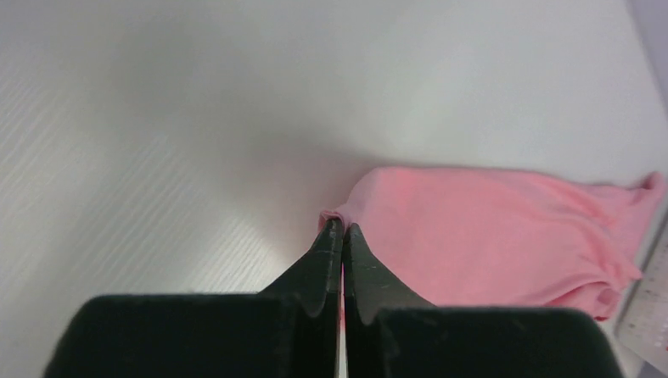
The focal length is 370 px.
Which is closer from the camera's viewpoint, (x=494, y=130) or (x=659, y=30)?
(x=494, y=130)

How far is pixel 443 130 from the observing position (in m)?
0.332

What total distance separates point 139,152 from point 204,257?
3.14 inches

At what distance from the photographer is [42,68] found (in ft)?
0.628

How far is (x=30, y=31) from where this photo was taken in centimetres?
18.7

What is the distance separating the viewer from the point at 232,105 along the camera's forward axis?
0.788 ft

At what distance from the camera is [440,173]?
33.8cm

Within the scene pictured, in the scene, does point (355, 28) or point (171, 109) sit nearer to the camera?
point (171, 109)

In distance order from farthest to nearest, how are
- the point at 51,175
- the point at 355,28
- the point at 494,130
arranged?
the point at 494,130 → the point at 355,28 → the point at 51,175

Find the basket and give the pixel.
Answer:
(663,312)

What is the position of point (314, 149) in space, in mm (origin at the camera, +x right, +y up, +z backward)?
(-14, 29, -274)

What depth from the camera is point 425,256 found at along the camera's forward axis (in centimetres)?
34.8

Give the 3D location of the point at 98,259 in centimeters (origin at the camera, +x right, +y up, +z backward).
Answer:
(-14.1, -4.2, -22.0)

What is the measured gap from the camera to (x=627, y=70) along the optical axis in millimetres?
467

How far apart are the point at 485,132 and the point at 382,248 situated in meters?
0.158

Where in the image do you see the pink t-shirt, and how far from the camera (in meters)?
(501, 227), 0.396 meters

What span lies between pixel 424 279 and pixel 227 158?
221 millimetres

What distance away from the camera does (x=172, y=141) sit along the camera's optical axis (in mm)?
227

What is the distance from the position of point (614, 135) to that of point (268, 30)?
1.595 feet
